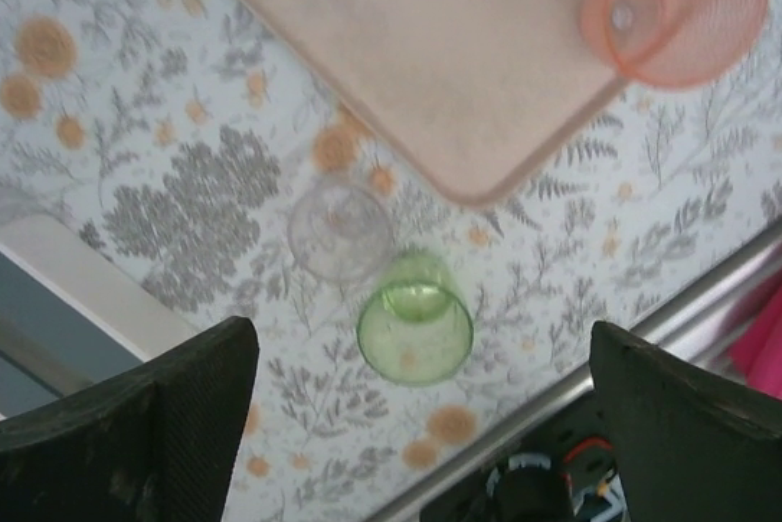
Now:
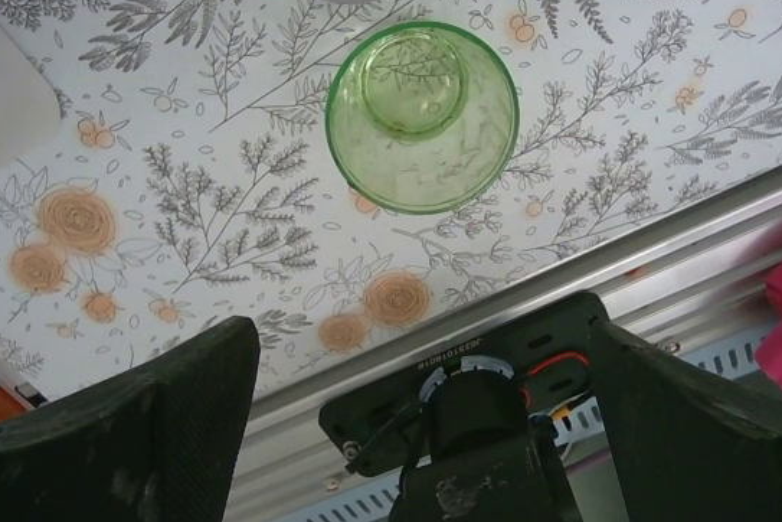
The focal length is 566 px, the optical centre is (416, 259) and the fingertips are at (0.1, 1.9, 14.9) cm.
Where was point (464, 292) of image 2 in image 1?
[497, 410]
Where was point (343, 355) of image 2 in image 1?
[425, 471]
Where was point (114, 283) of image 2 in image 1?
[263, 449]
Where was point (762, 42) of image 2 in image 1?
[650, 199]
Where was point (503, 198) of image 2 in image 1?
[503, 341]
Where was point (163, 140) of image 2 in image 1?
[276, 355]
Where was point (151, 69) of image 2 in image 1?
[261, 317]
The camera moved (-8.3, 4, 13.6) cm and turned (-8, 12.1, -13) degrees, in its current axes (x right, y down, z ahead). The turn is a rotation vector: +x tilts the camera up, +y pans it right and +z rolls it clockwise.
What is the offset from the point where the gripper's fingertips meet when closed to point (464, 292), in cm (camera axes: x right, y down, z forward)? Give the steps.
Same point in image 1: (497, 410)
Lens distortion: small
Corrected for the turn = (497, 410) rotated by (8, -12.1, 13) degrees = (351, 328)
Parallax in x = 351 - 464 = -113 px
Pixels from centre = 351 - 416 = -65 px
Depth = (focal length · move right - pixels from centre · move ahead) / parallax = (566 · (-8.3) - (-65) · 13.6) / (-113) = (-4697.8 - (-884)) / (-113) = -3813.8 / (-113) = 33.8 cm
Right of the camera = (x - centre x) · depth / focal length = (464 - 416) · 33.8 / 566 = 2.9 cm
Down from the camera = (y - centre y) · depth / focal length = (292 - 259) · 33.8 / 566 = 2.0 cm
Offset = (right, down, depth) - fingertips = (2.9, 2.0, 33.8) - (0.1, 1.9, 14.9) = (2.8, 0.1, 18.9) cm
Between the fingers? no
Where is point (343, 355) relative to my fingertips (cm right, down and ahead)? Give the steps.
Same point in image 1: (425, 471)
Lens distortion: small
Corrected for the turn = (425, 471) rotated by (8, -12.1, 13) degrees = (268, 373)
Parallax in x = 268 - 343 = -75 px
Pixels from centre = 268 - 416 = -148 px
Depth = (focal length · move right - pixels from centre · move ahead) / parallax = (566 · (-8.3) - (-148) · 13.6) / (-75) = (-4697.8 - (-2012.8)) / (-75) = -2685 / (-75) = 35.8 cm
Right of the camera = (x - centre x) · depth / focal length = (343 - 416) · 35.8 / 566 = -4.6 cm
Down from the camera = (y - centre y) · depth / focal length = (355 - 259) · 35.8 / 566 = 6.1 cm
Offset = (right, down, depth) - fingertips = (-4.6, 6.1, 35.8) - (0.1, 1.9, 14.9) = (-4.7, 4.2, 20.9) cm
Between the fingers? no
